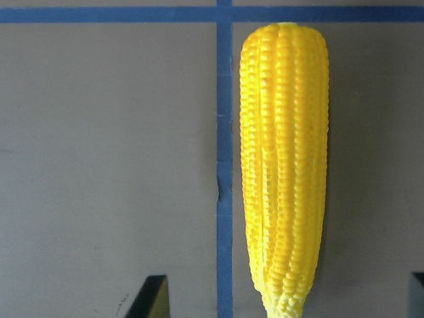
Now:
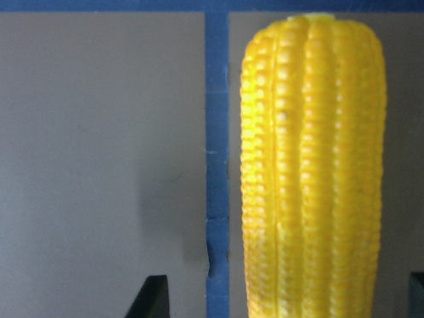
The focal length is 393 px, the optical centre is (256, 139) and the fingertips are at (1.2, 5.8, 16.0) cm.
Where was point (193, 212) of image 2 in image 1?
[208, 157]
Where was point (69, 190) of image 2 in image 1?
[124, 142]
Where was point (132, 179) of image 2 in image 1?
[167, 134]
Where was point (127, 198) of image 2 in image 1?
[163, 147]
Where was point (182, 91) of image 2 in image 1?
[201, 74]
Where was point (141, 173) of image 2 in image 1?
[173, 129]
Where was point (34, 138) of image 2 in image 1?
[102, 106]
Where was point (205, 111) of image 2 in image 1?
[216, 88]
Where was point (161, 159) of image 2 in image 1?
[187, 120]
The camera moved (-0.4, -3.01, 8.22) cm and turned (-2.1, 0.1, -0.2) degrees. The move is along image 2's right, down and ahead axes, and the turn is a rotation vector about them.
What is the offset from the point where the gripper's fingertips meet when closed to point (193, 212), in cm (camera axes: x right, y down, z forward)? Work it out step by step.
Match in image 1: (208, 157)
Lens distortion: small
Without the rotation = (208, 157) rotated by (2.1, -0.1, 0.2) degrees = (207, 142)
Shift in y = 142 − 212 = -70 px
Pixels from centre = 142 − 139 = 3 px
Depth = (focal length × move down − pixels from centre × move ahead) / shift = (393 × (-3.01) − 3 × 8.22) / (-70) = (-1182.93 − 24.66) / (-70) = -1207.59 / (-70) = 17.3 cm
Right of the camera = (x − centre x) × depth / focal length = (193 − 256) × 17.3 / 393 = -2.8 cm
Down from the camera = (y − centre y) × depth / focal length = (212 − 139) × 17.3 / 393 = 3.2 cm
From the fingertips = (right, down, depth) − fingertips = (-2.8, 3.2, 17.3) − (1.2, 5.8, 16.0) = (-4.0, -2.6, 1.3) cm
Would the fingertips close on that exact spot? no
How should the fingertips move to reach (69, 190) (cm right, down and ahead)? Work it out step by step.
Match in image 1: (124, 142)
Lens distortion: small
Without the rotation = (124, 142) rotated by (2.1, -0.1, 0.2) degrees = (123, 127)
Shift in y = 127 − 190 = -63 px
Pixels from centre = 127 − 139 = -12 px
Depth = (focal length × move down − pixels from centre × move ahead) / shift = (393 × (-3.01) − (-12) × 8.22) / (-63) = (-1182.93 − (-98.64)) / (-63) = -1084.29 / (-63) = 17.2 cm
Right of the camera = (x − centre x) × depth / focal length = (69 − 256) × 17.2 / 393 = -8.2 cm
Down from the camera = (y − centre y) × depth / focal length = (190 − 139) × 17.2 / 393 = 2.2 cm
From the fingertips = (right, down, depth) − fingertips = (-8.2, 2.2, 17.2) − (1.2, 5.8, 16.0) = (-9.4, -3.6, 1.2) cm
Would the fingertips close on that exact spot? no
